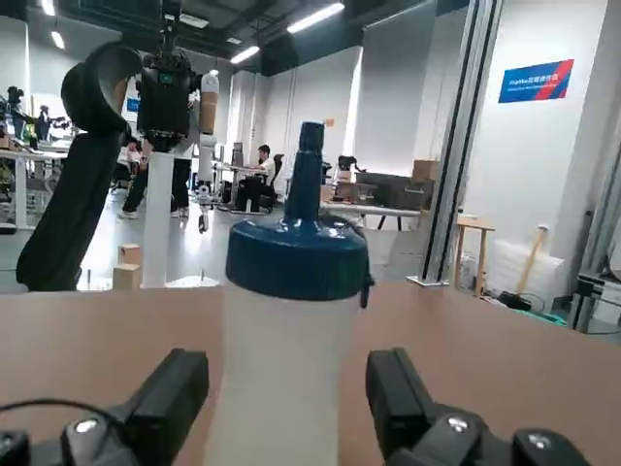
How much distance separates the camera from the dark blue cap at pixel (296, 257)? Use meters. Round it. 0.11 m
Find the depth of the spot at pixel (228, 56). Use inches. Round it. 249 in
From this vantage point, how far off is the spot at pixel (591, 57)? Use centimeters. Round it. 288 cm
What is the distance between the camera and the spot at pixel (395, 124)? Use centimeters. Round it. 528 cm
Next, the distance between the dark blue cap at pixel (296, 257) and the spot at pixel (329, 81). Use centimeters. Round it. 648 cm
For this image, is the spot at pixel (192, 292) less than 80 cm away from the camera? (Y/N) Y
